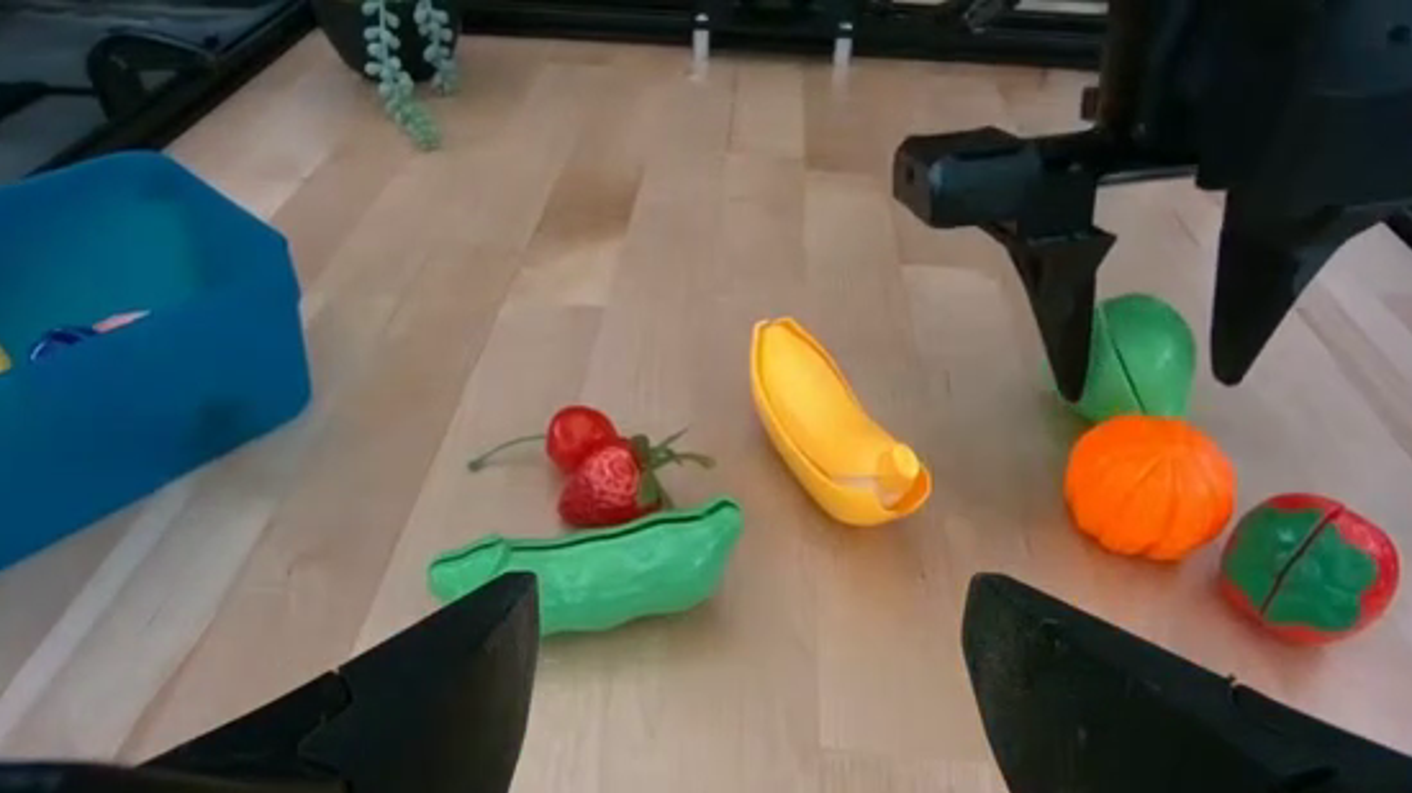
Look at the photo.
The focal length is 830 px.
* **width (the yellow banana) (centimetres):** 3
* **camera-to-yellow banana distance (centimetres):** 28
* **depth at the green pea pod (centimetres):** 24
